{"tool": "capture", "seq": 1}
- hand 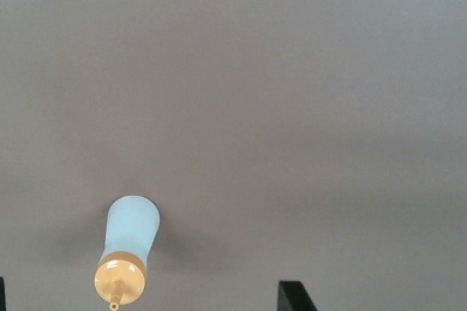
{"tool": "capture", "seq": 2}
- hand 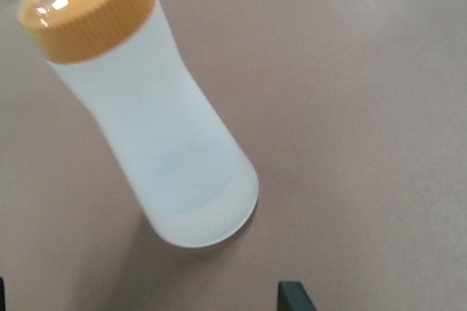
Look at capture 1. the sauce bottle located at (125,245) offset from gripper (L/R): 4 centimetres to the left
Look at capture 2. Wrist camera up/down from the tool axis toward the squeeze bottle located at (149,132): up
